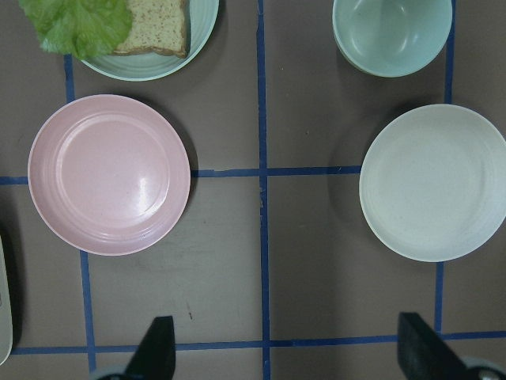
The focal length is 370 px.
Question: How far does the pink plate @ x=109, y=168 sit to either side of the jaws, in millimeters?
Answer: Left by 203 millimeters.

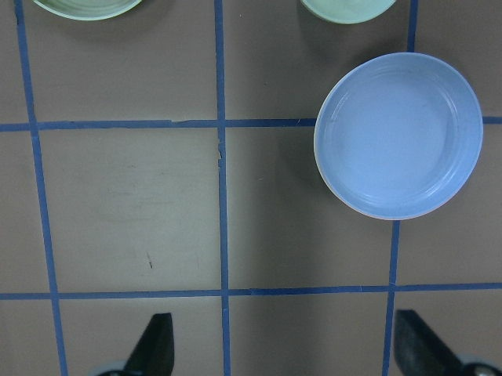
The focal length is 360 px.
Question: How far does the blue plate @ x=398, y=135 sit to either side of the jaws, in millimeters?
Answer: Right by 176 millimeters.

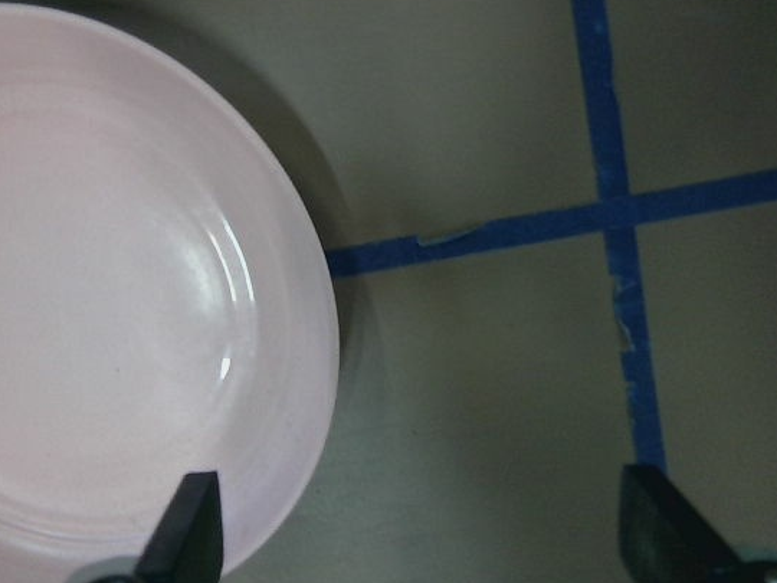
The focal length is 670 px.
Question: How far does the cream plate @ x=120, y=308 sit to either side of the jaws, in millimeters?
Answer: Left by 97 millimeters.

